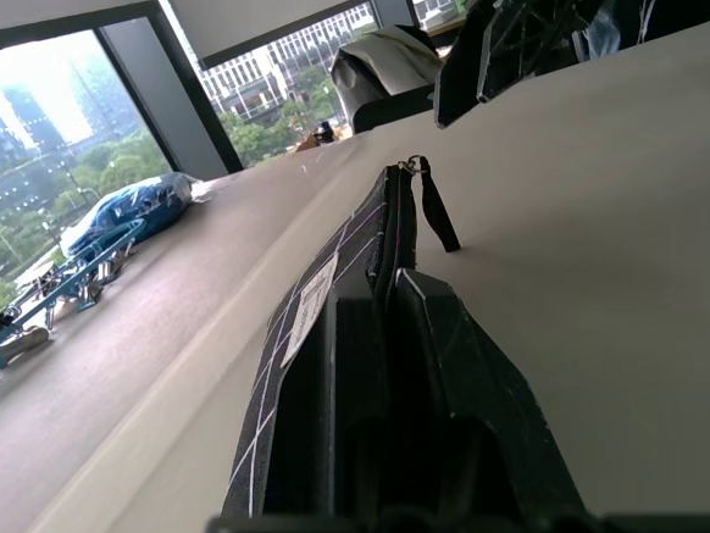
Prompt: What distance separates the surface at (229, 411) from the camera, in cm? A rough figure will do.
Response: 24cm

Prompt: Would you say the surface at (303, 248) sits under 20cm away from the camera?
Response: No

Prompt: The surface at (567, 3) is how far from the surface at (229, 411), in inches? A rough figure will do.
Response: 9in

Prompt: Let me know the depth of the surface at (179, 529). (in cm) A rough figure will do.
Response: 18cm

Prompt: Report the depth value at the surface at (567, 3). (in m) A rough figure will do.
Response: 0.20m

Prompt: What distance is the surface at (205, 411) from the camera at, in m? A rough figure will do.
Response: 0.25m

